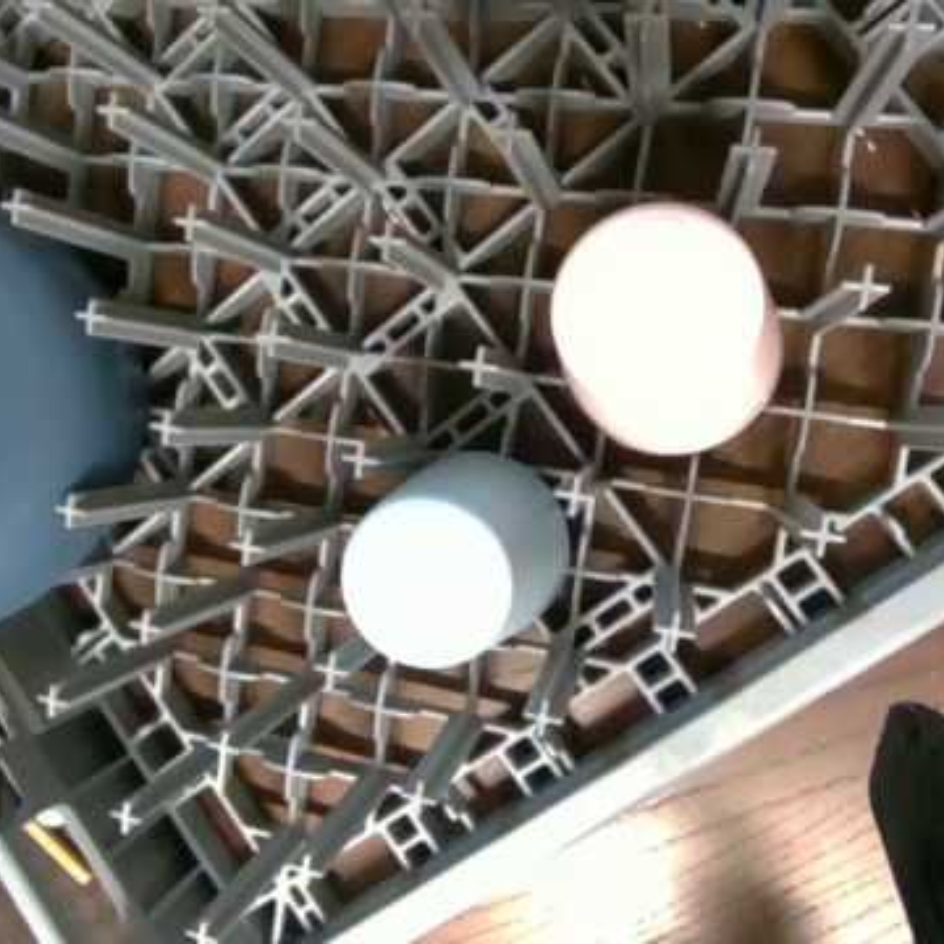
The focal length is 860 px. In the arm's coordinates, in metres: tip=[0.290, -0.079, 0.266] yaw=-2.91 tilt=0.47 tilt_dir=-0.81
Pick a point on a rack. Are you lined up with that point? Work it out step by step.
Rack: pixel (394, 132)
Where the gripper would land: (604, 535)
Gap right in the picture ~ -0.090 m
Gap up in the picture ~ 0.171 m
Picture right, in the arm's axes = (cos(yaw), sin(yaw)) = (cos(-2.91), sin(-2.91)) = (-0.973, -0.230)
Picture up, in the arm's axes = (-sin(yaw), cos(yaw)) = (0.230, -0.973)
Move = gap right * picture right + gap up * picture up = -0.090 * (-0.973, -0.230) + 0.171 * (0.230, -0.973) = (0.127, -0.146) m
New position = tip + move = (0.290, -0.079) + (0.127, -0.146) = (0.417, -0.225) m
Distance to move = sqrt(0.127**2 + (-0.146)**2) = 0.194 m
Lined up (within 0.02 m)? 0.194 >= 0.02, so no
